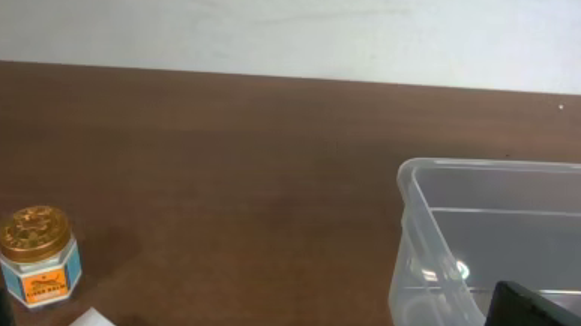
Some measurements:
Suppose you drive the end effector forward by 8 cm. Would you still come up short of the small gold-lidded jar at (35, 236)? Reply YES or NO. YES
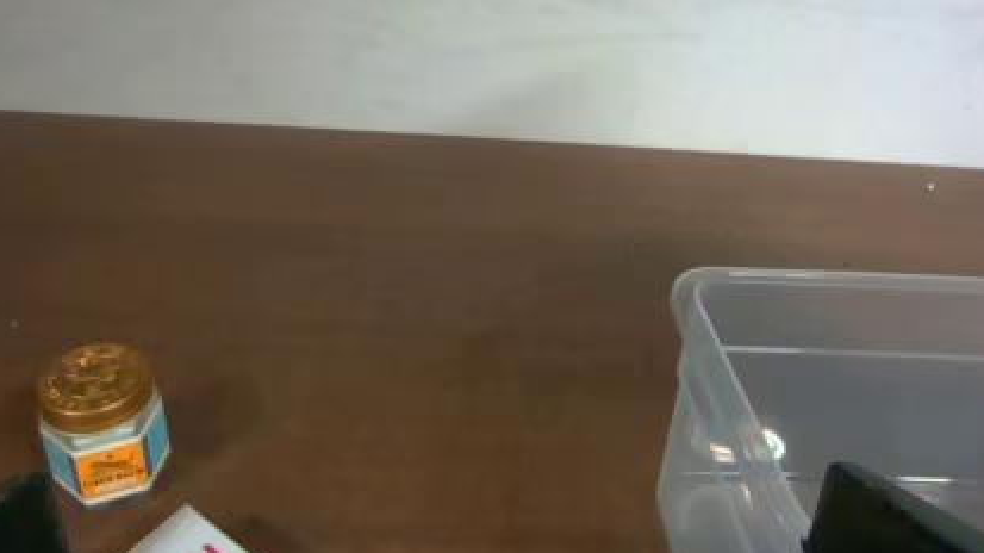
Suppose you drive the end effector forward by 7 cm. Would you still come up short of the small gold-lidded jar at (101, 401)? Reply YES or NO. YES
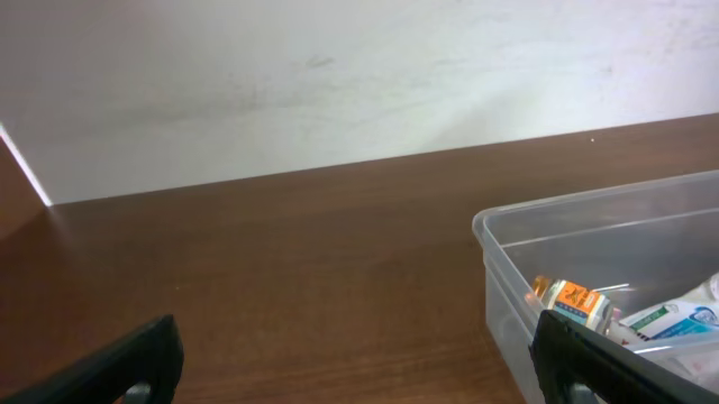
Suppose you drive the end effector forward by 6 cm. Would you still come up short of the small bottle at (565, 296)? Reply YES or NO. YES
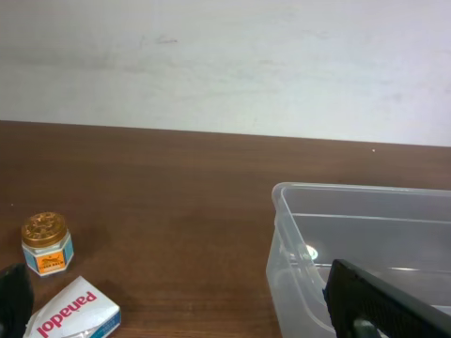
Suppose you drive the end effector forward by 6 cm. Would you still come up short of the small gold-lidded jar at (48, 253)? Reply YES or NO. YES
